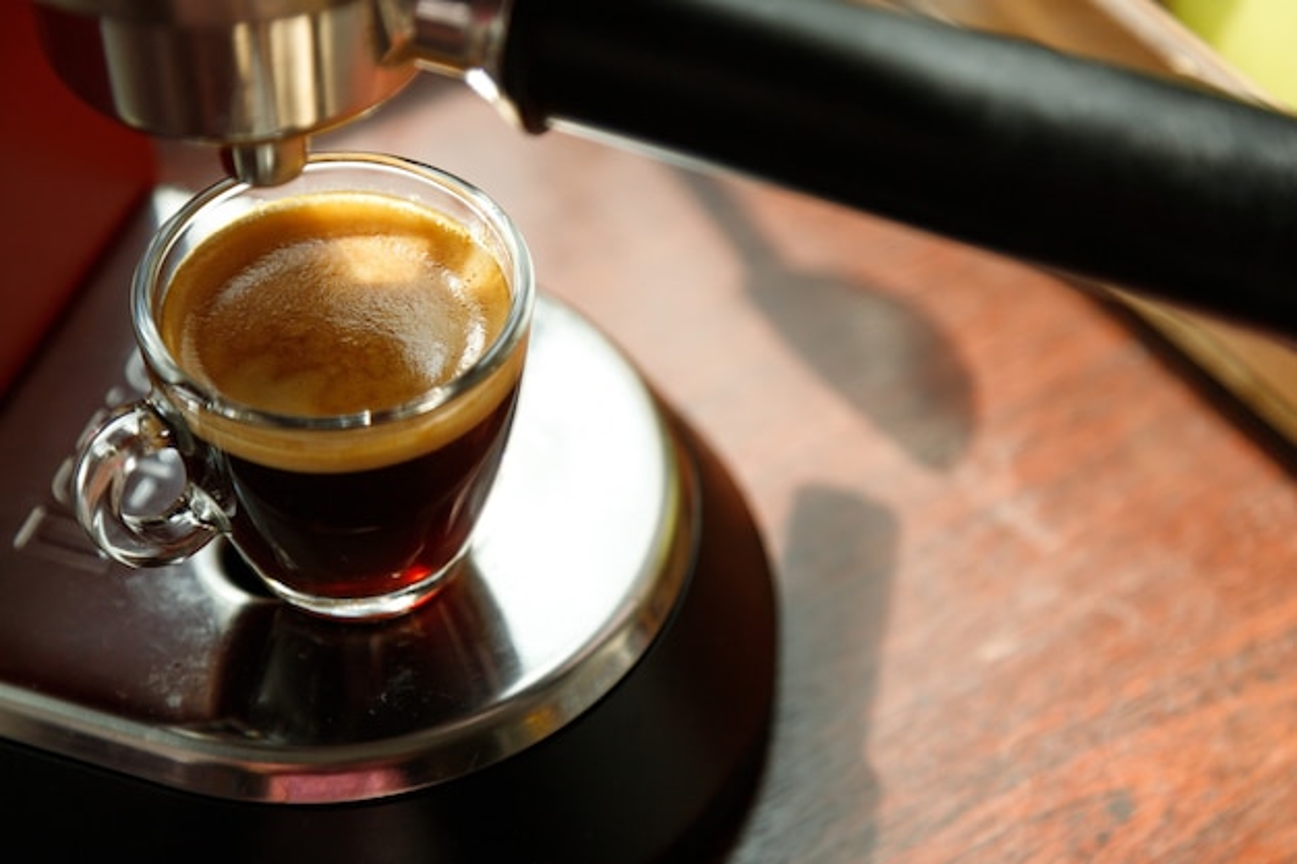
> Planning a pinch grasp on the espresso cup handle seen at 114,485: how wide is it? A rough figure will do.
1in.
> For the glass espresso cup seen at 320,382, is its width over 4.6in?
No.
> Please tell me the depth of the espresso cup handle seen at 114,485 as seen from the camera. A rough figure will do.
14in.
